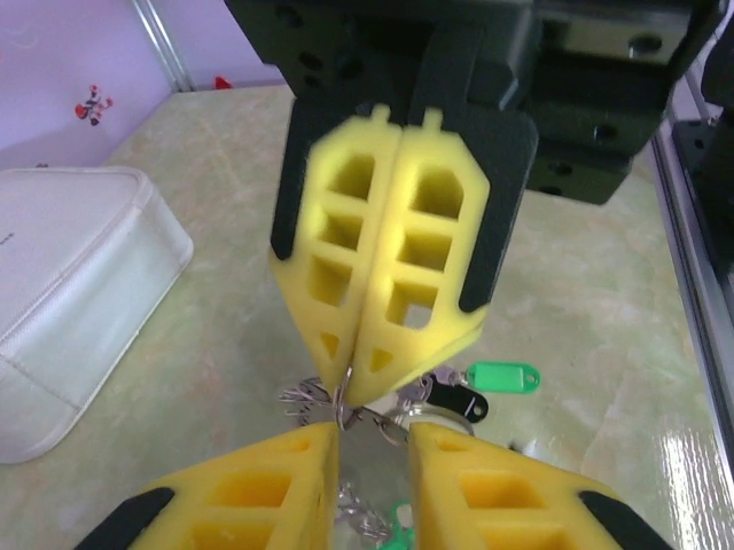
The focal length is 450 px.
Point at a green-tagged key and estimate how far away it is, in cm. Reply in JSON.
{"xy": [490, 377], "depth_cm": 31.1}
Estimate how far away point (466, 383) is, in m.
0.314
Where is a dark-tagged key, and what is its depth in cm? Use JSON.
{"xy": [457, 398], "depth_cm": 30.5}
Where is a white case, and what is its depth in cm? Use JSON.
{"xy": [95, 249], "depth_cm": 36.1}
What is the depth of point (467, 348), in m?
0.332
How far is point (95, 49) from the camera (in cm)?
66.4
